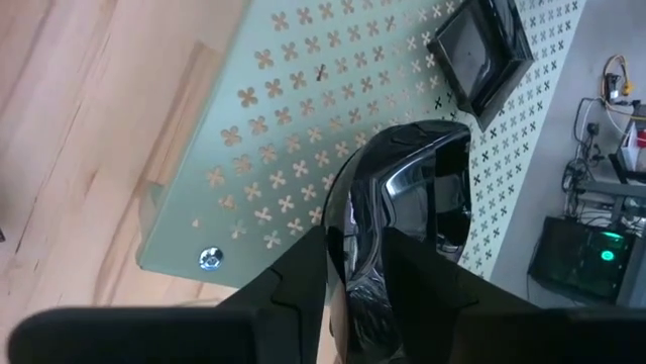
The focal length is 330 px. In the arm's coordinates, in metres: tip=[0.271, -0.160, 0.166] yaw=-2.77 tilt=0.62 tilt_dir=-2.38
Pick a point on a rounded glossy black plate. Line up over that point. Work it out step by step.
Rounded glossy black plate: pixel (404, 197)
Going straight down, the gripper lands at: (355, 241)
Gap right in the image ≈ 0.021 m
Gap up in the image ≈ 0.013 m
Image right, in the arm's axes = (cos(yaw), sin(yaw)) = (cos(-2.77), sin(-2.77)) = (-0.932, -0.363)
Image up, in the arm's axes = (-sin(yaw), cos(yaw)) = (0.363, -0.932)
Move = gap right × image right + gap up × image up = 0.021 × (-0.932, -0.363) + 0.013 × (0.363, -0.932) = (-0.015, -0.020) m
Goal = tip + move = (0.271, -0.160) + (-0.015, -0.020) = (0.256, -0.180) m
Distance to move = √((-0.015)² + (-0.020)²) = 0.025 m
Lined up before moving (within 0.02 m)? 0.025 ≥ 0.02, so no
